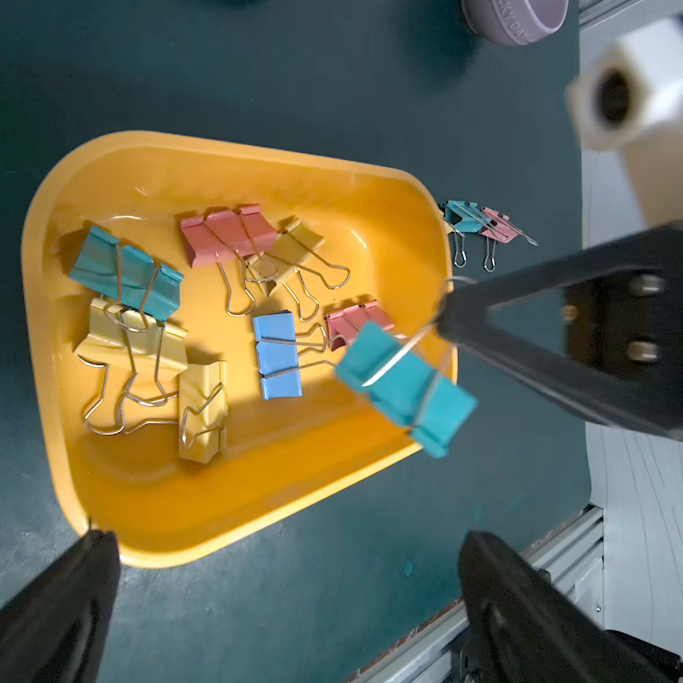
Vertical gripper aim correction toward the teal clip at 404,384 (wrist cam):
up
the box at 113,479 range from camera:
7.7 inches
the teal clip at 404,384 along-axis distance ahead of gripper:
2.1 inches
the box at 113,479 left-right relation to gripper:
left
L/R of the teal clip at 404,384 w.r.t. gripper:
right
